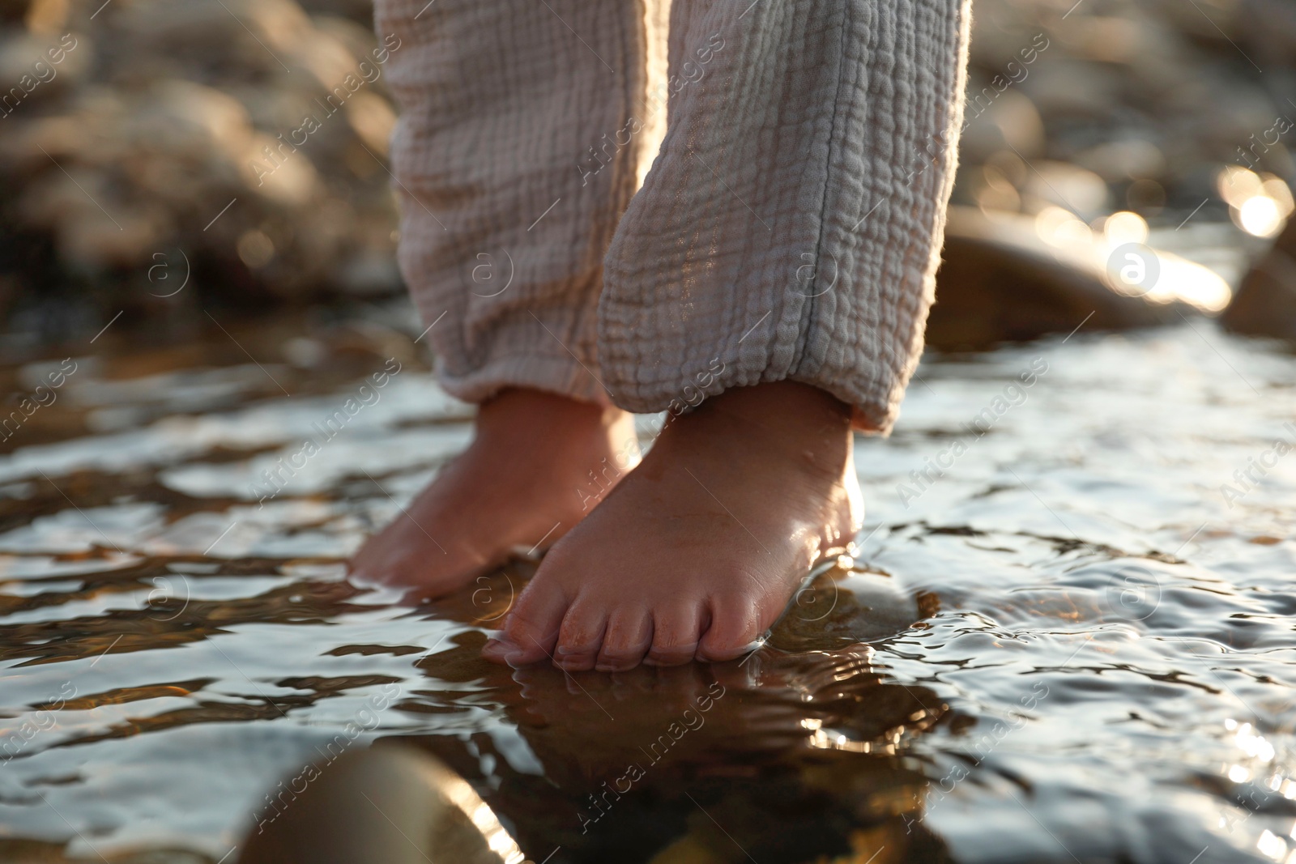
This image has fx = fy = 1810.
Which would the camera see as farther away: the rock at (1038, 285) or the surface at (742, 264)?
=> rock at (1038, 285)
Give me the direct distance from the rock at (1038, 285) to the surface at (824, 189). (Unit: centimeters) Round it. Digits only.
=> 46
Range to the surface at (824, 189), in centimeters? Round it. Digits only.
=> 38
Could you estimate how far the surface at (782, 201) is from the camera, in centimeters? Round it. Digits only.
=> 39
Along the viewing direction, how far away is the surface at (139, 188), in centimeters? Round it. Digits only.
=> 93
